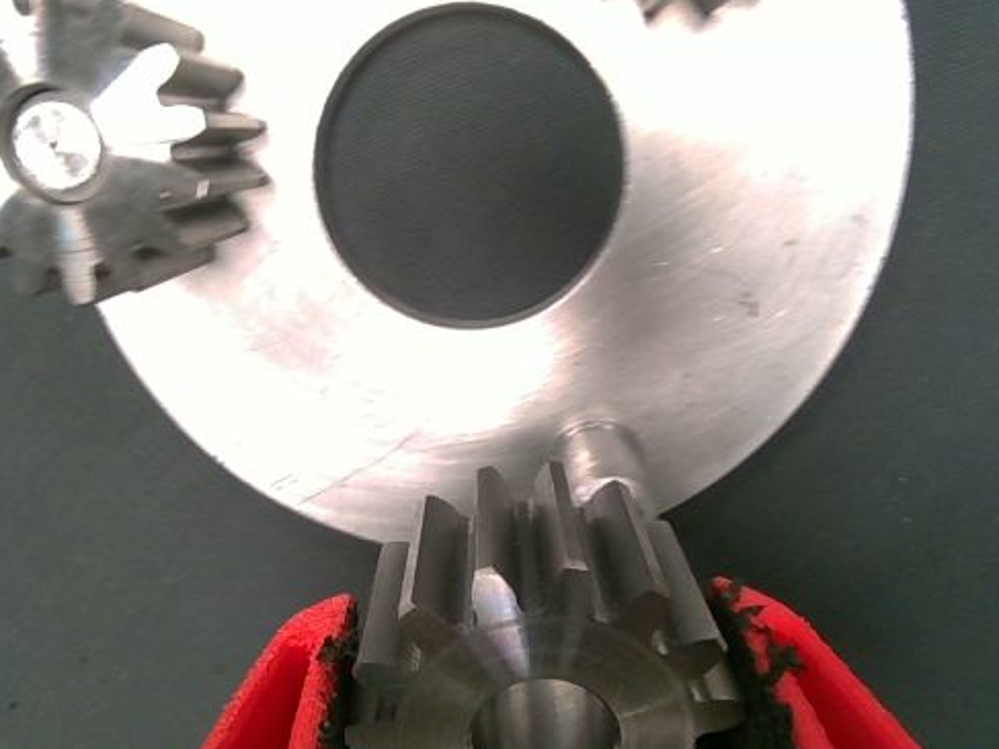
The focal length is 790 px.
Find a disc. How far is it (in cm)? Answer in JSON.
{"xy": [347, 405], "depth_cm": 14.0}
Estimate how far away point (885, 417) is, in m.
0.14
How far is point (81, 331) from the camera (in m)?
0.14
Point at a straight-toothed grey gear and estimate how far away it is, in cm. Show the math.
Location: (83, 138)
Endpoints: (26, 292), (144, 10)
Size in the image = sqrt((144 - 26)**2 + (292 - 10)**2) = 306 px
True size ~ 4.1 cm
Distance = focal length * true size / size in the image = 790 * 4.1 / 306 = 10.6 cm
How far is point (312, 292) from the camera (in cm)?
13.4
